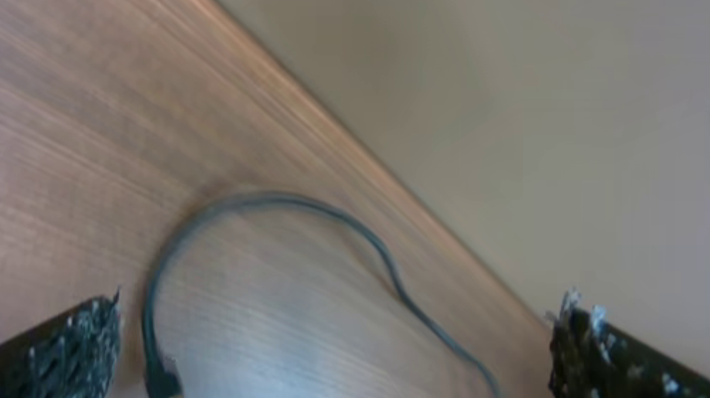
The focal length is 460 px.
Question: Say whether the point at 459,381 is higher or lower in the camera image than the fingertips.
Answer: lower

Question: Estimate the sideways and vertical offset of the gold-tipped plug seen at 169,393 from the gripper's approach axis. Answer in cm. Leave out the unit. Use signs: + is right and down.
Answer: [-8.5, 12.9]

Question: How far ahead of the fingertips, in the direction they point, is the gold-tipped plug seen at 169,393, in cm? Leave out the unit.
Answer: 8.2

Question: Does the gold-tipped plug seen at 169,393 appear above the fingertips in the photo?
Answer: no

